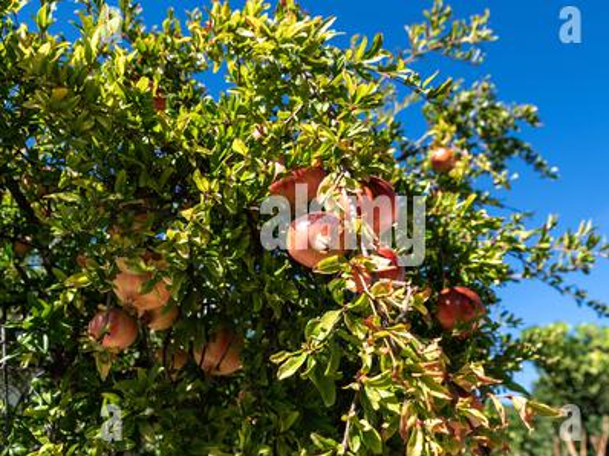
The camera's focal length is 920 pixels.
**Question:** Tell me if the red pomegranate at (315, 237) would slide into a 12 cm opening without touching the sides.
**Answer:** Yes.

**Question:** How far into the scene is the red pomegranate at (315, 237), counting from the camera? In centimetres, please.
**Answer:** 131.2 cm.

